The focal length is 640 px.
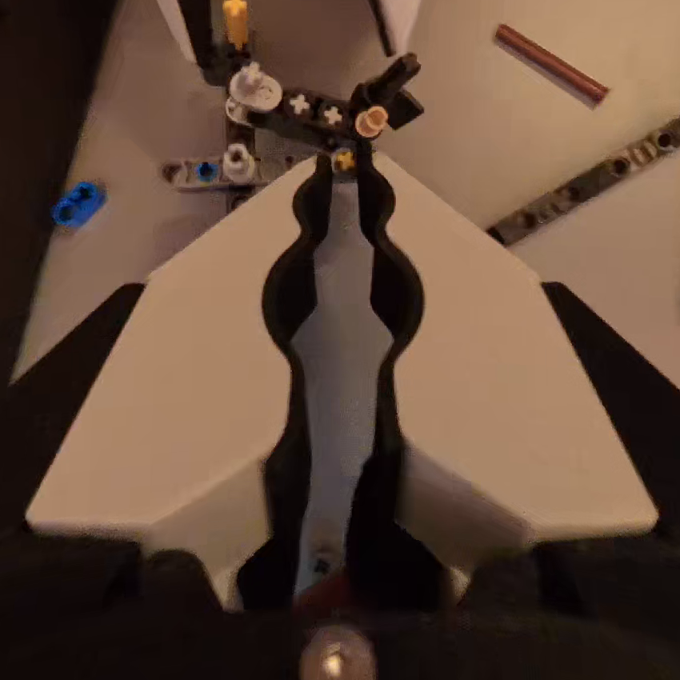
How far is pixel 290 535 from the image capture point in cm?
19.8

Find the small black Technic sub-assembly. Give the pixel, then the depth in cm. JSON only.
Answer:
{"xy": [309, 114], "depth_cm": 13.9}

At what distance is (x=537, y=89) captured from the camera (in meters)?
0.19

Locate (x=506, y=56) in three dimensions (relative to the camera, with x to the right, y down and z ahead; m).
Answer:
(0.053, -0.091, 0.191)

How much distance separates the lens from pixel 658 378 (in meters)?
0.08

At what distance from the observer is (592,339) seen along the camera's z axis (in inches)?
3.41

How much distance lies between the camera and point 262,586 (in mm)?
200

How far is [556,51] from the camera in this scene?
19.0 cm

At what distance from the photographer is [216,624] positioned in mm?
57

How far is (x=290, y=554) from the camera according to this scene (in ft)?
0.65

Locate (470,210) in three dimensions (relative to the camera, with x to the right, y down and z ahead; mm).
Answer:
(40, -42, 194)
